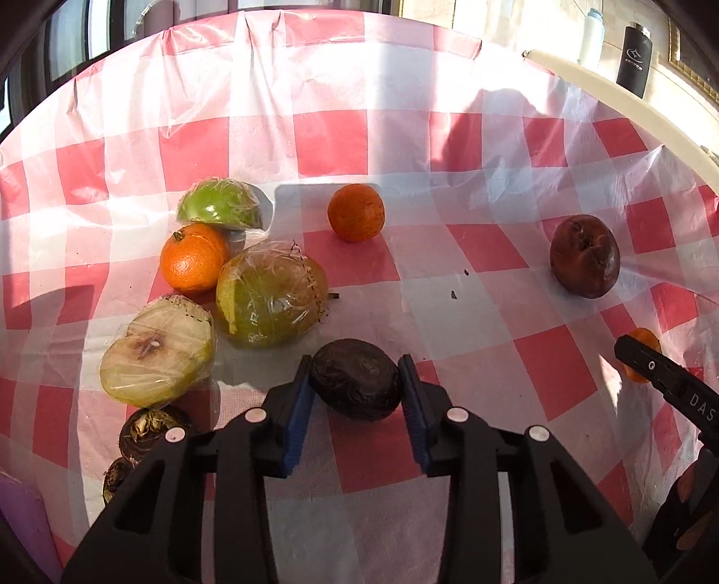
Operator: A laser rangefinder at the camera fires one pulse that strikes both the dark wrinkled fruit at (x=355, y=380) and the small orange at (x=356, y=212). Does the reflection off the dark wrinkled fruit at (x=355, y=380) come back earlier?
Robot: yes
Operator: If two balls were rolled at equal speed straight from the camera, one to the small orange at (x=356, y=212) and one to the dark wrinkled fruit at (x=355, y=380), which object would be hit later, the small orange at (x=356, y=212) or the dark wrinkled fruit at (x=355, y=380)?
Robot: the small orange
